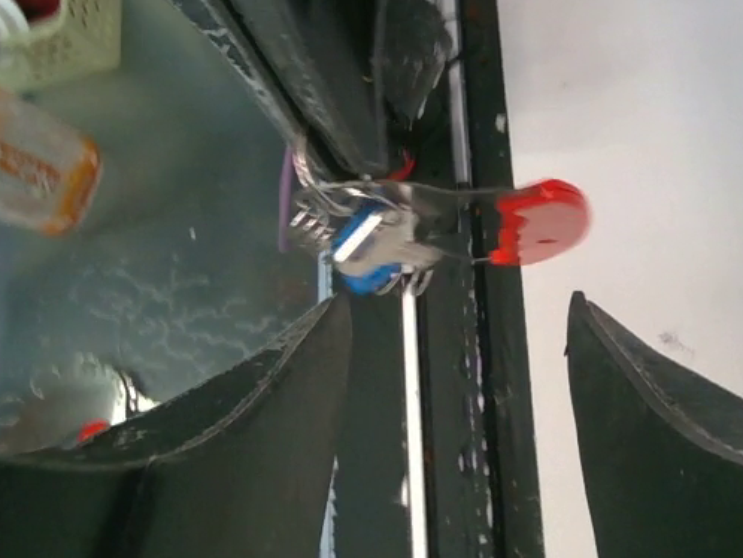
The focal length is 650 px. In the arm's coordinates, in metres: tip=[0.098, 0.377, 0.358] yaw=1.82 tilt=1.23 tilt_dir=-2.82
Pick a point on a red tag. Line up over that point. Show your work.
Red tag: pixel (543, 209)
Spot straight below the gripper: (555, 410)
Error right in the image ≈ 0.020 m
Error up in the image ≈ 0.033 m
Image right, in the arm's axes = (cos(yaw), sin(yaw)) = (cos(1.82), sin(1.82)) = (-0.247, 0.969)
Image up, in the arm's axes = (-sin(yaw), cos(yaw)) = (-0.969, -0.247)
Move = error right · image right + error up · image up = 0.020 · (-0.247, 0.969) + 0.033 · (-0.969, -0.247) = (-0.037, 0.011) m
Target = tip + move = (0.098, 0.377) + (-0.037, 0.011) = (0.061, 0.388) m
Length of the move = √((-0.037)² + 0.011²) = 0.039 m
Lined up before moving (within 0.02 m)? 0.039 ≥ 0.02, so no
